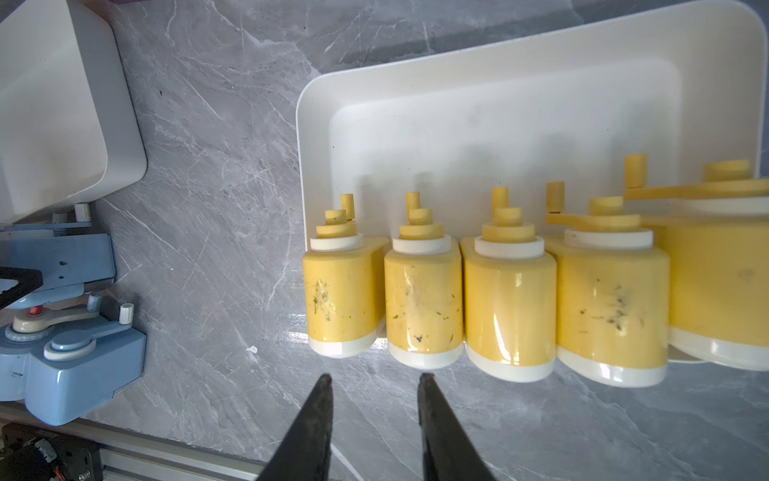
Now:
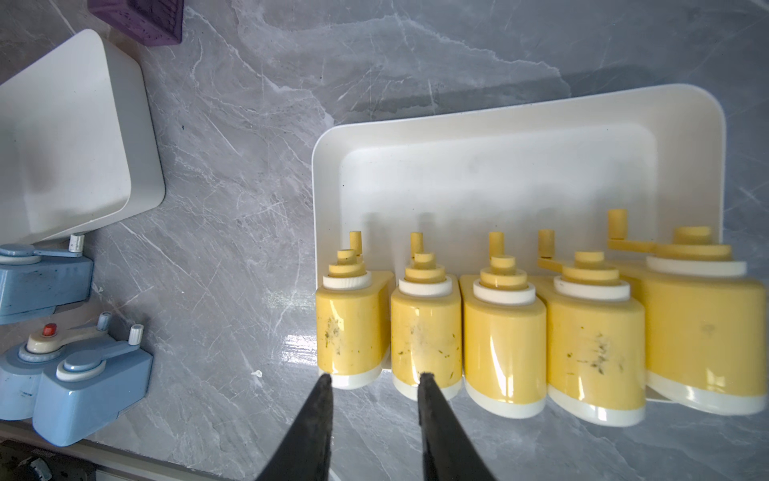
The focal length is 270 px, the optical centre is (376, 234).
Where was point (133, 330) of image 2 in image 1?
[123, 309]
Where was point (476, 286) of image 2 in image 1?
[478, 242]
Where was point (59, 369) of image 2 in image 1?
[46, 349]
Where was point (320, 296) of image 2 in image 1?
[307, 259]
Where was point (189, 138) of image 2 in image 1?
[168, 105]
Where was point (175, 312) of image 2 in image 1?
[166, 290]
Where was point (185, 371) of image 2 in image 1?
[180, 350]
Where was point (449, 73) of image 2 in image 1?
[446, 13]
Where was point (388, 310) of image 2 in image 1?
[382, 273]
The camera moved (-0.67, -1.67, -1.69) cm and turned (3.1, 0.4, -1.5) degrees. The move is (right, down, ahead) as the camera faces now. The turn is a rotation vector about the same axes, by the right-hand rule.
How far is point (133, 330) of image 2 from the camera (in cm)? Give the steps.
In image 1: (123, 309)
Lens distortion: small
Without the rotation = (123, 309) rotated by (-3.1, -0.4, 1.5) degrees = (113, 319)
Shift in x = 113 - 133 = -20 px
Pixels from centre = 113 - 376 = -263 px
Depth = (focal length × move right - pixels from centre × move ahead) / shift = (270 × (-0.67) - (-263) × (-1.69)) / (-20) = (-180.9 - 444.47) / (-20) = -625.37 / (-20) = 31.3 cm
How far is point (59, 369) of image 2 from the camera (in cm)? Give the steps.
In image 1: (46, 349)
Lens distortion: small, but non-square pixels can throw off triangulation
Estimated depth ≈ 27.2 cm
